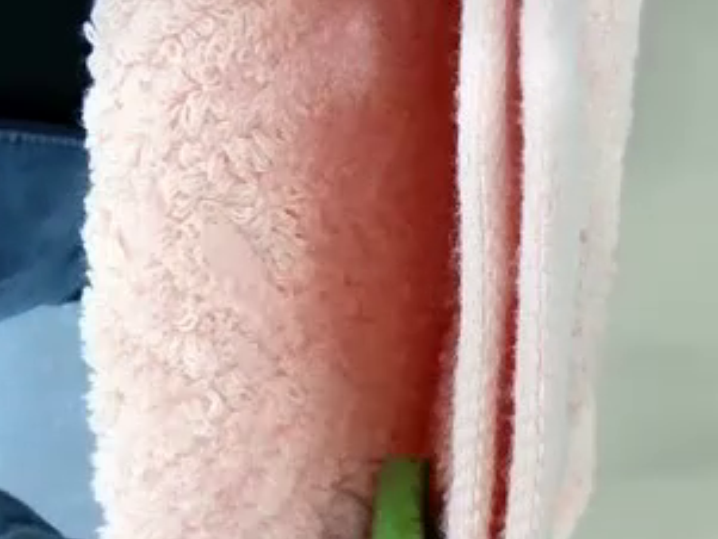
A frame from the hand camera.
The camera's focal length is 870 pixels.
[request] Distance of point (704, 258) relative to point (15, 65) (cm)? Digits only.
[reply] 41.5
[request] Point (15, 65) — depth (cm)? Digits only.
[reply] 43.9
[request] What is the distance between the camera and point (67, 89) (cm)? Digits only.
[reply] 47.8
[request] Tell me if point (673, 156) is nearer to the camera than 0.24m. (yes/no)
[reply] No.
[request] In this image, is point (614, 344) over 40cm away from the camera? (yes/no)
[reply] Yes.
